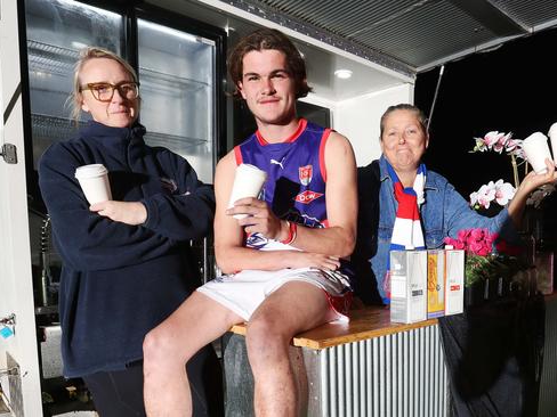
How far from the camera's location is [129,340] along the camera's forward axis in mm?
1182

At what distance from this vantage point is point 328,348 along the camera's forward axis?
1040 mm

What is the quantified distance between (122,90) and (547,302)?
192cm

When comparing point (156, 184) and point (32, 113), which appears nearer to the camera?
point (156, 184)

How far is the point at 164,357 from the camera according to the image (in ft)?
3.69

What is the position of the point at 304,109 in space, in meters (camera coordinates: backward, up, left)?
(-4.84, 1.15, -0.31)

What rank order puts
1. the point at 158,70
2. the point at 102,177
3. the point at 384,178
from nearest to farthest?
the point at 102,177 → the point at 384,178 → the point at 158,70

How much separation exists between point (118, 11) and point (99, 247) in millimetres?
2242

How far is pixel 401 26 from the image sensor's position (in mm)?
3547

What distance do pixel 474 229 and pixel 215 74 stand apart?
8.00ft

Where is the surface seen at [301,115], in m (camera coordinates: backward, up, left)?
(-4.83, 1.08, -0.28)

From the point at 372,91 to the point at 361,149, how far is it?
69 centimetres

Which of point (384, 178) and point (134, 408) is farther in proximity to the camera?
point (384, 178)

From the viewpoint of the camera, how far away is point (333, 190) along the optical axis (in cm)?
124

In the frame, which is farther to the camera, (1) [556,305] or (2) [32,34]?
(2) [32,34]

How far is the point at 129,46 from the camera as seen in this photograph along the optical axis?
9.42ft

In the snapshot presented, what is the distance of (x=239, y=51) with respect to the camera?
4.46 ft

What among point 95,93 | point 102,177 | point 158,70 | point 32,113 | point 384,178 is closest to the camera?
point 102,177

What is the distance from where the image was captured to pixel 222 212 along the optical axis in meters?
1.34

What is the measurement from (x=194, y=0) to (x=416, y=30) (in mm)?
1947

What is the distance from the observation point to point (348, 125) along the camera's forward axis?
5.09 meters

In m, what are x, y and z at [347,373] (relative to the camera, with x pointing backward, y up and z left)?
(-1.09, -0.44, -0.18)

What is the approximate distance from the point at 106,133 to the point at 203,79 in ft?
8.06
